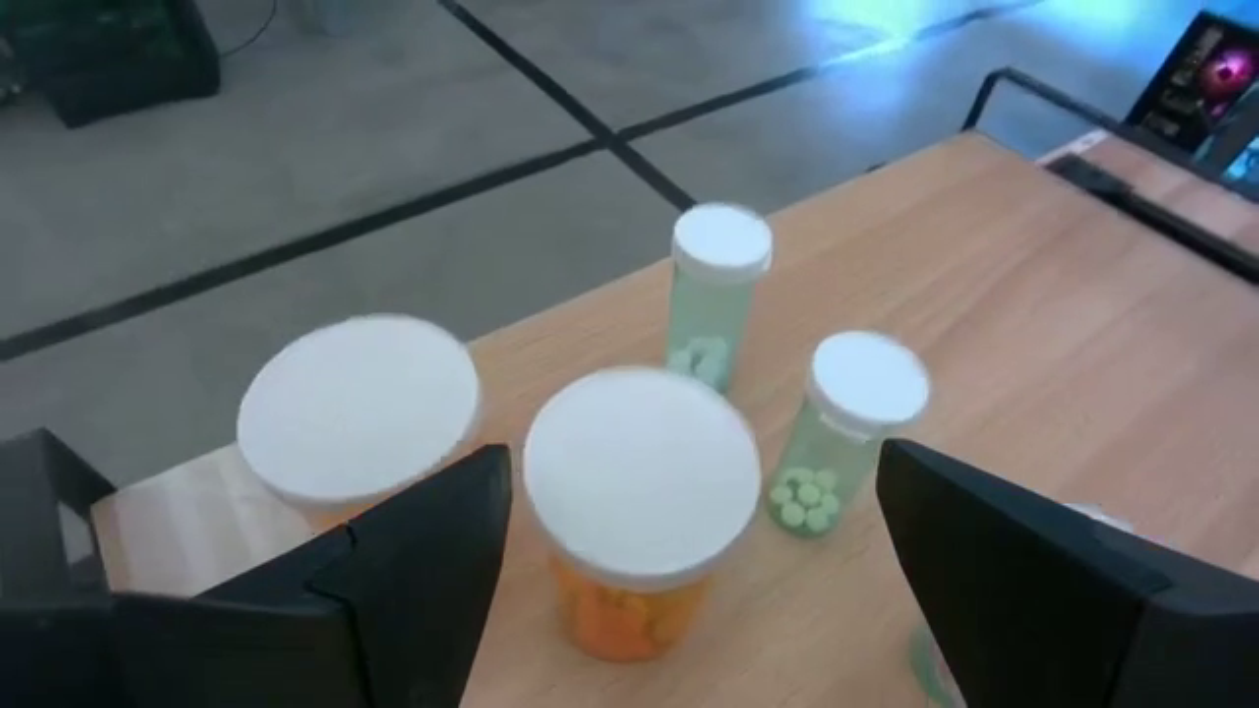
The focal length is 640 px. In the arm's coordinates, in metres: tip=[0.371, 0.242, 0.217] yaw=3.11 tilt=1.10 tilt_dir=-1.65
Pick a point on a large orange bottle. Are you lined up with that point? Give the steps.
Large orange bottle: pixel (640, 490)
Spot straight below the gripper: (688, 494)
Offset right in the image: about -0.009 m
Offset up in the image: about 0.001 m
Image right, in the arm's axes = (cos(yaw), sin(yaw)) = (cos(3.11), sin(3.11)) = (-1.000, 0.032)
Image up, in the arm's axes = (-sin(yaw), cos(yaw)) = (-0.032, -1.000)
Move = offset right * image right + offset up * image up = -0.009 * (-1.000, 0.032) + 0.001 * (-0.032, -1.000) = (0.009, -0.001) m
New position = tip + move = (0.371, 0.242) + (0.009, -0.001) = (0.380, 0.241) m
Distance to move = sqrt(0.009^2 + (-0.001)^2) = 0.009 m
Lined up (within 0.02 m)? 0.009 < 0.02, so yes
